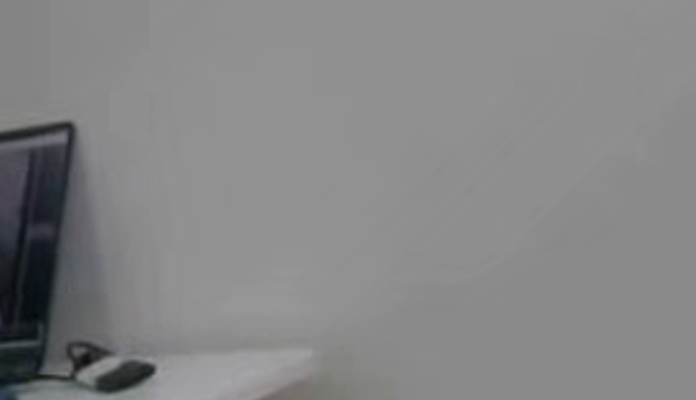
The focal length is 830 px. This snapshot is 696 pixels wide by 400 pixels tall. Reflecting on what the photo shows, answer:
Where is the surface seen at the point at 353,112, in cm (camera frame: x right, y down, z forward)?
(0.8, -7.7, 75.4)

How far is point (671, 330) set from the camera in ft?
2.13

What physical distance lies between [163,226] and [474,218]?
1.003 feet

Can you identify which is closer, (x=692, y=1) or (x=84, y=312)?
(x=692, y=1)

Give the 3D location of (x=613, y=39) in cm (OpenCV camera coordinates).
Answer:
(21.9, -13.2, 66.5)

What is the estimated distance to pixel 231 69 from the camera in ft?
2.62

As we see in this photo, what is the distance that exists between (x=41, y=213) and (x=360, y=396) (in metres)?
0.35

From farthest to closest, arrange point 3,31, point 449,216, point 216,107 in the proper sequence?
point 3,31, point 216,107, point 449,216

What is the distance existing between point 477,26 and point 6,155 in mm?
487

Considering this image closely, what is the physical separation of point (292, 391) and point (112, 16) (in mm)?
396

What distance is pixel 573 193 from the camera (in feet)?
2.23

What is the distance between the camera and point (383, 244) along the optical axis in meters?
0.74

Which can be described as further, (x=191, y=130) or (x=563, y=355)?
(x=191, y=130)

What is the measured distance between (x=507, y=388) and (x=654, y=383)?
0.13 metres

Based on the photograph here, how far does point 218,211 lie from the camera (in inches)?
31.77

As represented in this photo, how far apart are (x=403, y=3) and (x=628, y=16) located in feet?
0.64

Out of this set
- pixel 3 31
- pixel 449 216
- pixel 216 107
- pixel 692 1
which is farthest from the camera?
pixel 3 31

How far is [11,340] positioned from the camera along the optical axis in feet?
2.62

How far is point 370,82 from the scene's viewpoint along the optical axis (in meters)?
0.75

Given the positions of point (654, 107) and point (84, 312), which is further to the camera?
point (84, 312)

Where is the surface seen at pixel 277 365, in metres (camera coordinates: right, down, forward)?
(-0.054, 0.133, 0.679)

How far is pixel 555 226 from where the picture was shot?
0.69 meters

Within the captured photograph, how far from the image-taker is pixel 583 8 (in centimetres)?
67.5
